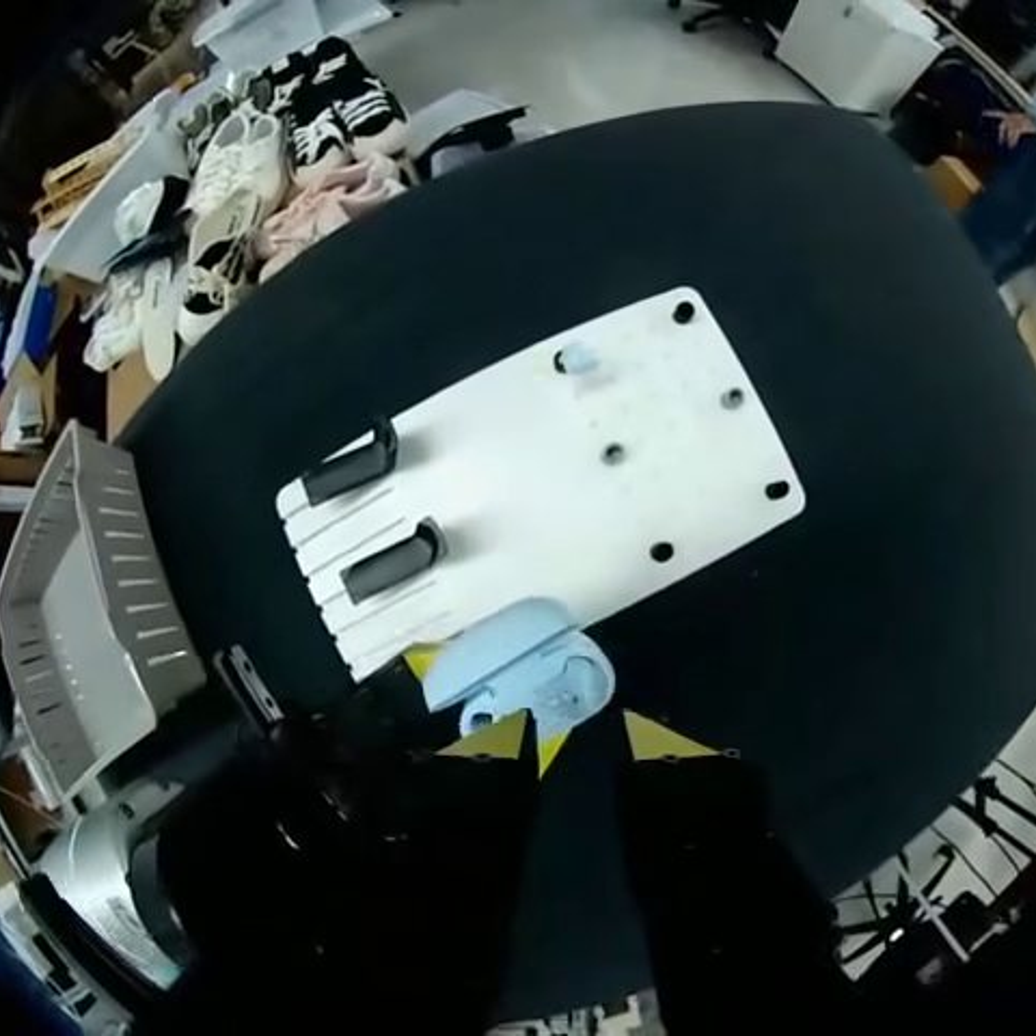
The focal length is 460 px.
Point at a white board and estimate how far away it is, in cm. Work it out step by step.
Pixel: (540, 516)
Opposite edges: (475, 374), (597, 620)
Span in the image = √((597 - 475)² + (620 - 374)²) = 275 px
Actual span ≈ 15.8 cm
Distance from the camera = focal length × actual span / span in the image = 460 × 15.8 / 275 = 26.4 cm
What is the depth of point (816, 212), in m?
0.258
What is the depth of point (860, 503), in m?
0.265
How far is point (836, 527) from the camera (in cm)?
26.4
